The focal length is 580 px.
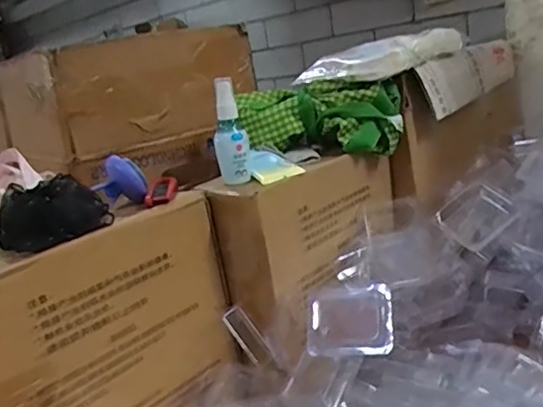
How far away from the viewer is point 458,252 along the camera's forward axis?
708mm

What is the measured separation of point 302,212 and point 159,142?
0.928 feet

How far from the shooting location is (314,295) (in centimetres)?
69.7

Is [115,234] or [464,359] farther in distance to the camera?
[464,359]

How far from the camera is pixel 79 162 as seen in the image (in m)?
0.79

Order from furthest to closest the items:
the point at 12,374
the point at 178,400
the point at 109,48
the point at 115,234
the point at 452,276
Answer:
1. the point at 109,48
2. the point at 452,276
3. the point at 178,400
4. the point at 115,234
5. the point at 12,374

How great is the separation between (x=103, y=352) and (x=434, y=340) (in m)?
0.39

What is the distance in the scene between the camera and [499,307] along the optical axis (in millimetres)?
713

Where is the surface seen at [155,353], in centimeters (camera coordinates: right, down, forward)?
(-12.3, 15.8, 61.5)

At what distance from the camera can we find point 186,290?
640mm

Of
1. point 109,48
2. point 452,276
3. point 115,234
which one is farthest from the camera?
point 109,48

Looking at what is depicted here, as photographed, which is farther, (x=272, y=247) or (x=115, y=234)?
(x=272, y=247)

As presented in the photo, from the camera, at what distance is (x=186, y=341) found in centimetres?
64.2

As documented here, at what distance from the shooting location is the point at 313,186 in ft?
2.30

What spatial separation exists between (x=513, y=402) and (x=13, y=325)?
491 mm

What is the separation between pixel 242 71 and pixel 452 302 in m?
0.48

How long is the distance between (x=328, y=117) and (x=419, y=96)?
0.14 metres

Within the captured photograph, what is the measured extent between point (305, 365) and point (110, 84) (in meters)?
0.46

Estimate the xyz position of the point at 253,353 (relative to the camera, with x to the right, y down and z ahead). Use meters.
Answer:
(-0.019, 0.163, 0.634)

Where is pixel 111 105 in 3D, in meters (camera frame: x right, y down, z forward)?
(-0.220, -0.136, 0.801)

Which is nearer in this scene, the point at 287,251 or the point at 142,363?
the point at 142,363

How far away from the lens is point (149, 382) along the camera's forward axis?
609mm

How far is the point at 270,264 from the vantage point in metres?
0.64
